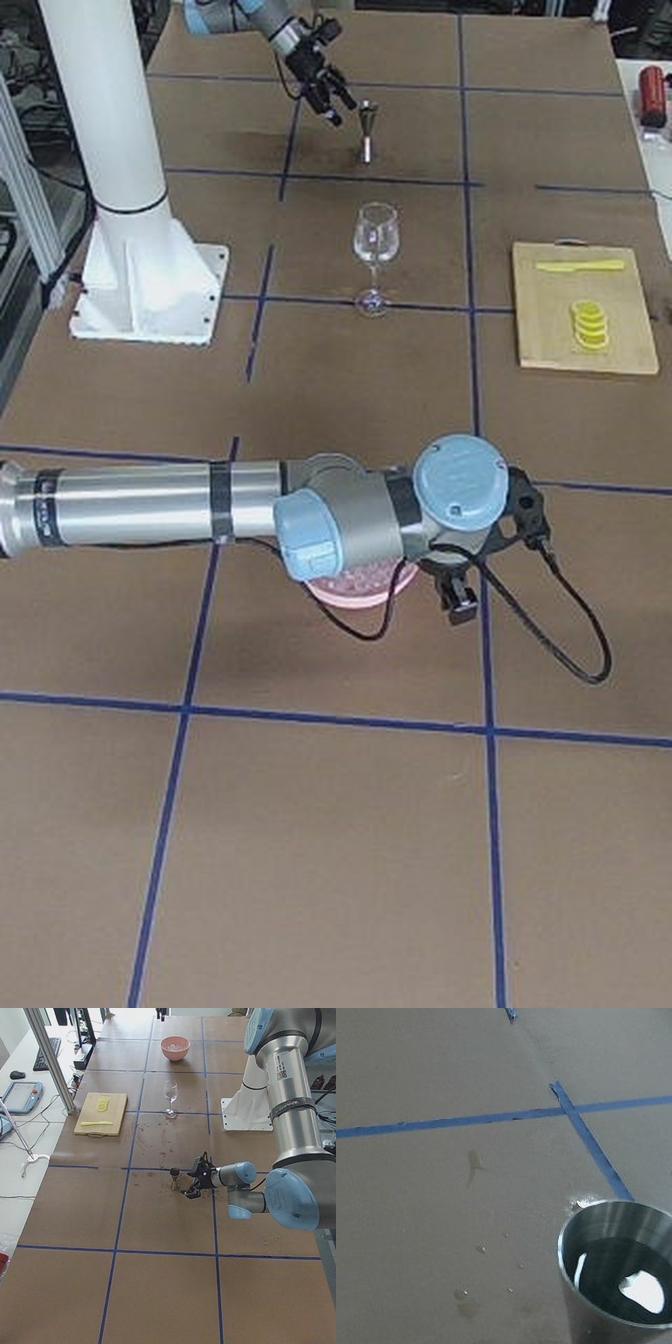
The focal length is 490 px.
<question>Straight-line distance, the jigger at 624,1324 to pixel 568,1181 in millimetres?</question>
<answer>about 209 mm</answer>
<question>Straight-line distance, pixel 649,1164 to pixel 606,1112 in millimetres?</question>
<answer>about 67 mm</answer>
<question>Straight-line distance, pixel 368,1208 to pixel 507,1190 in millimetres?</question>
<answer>about 89 mm</answer>
